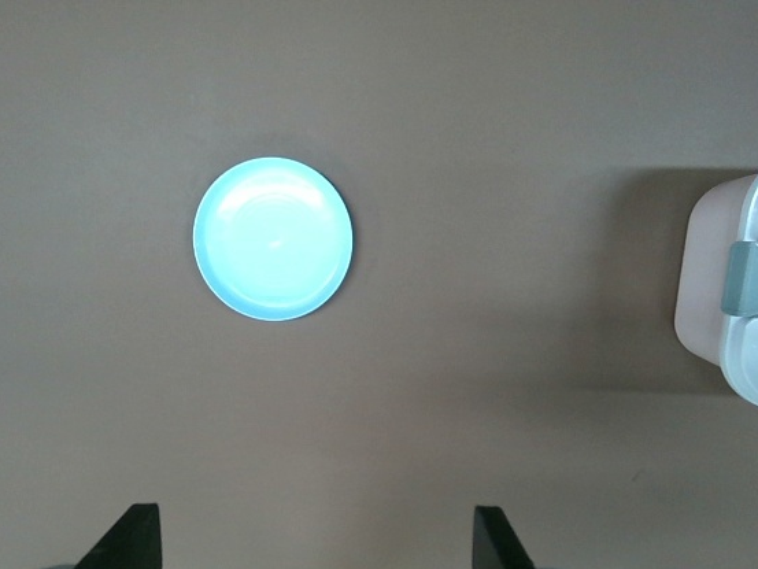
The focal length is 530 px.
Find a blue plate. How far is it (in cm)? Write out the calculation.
Position in the image: (274, 240)
Opposite edges: (272, 158), (272, 320)
Size in the image = 320 − 158 = 162 px
Actual size ≈ 18.3 cm
Depth = focal length × actual size / size in the image = 530 × 18.3 / 162 = 59.9 cm
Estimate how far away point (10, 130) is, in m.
0.620
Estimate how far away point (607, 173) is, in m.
0.588
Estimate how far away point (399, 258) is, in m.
0.621
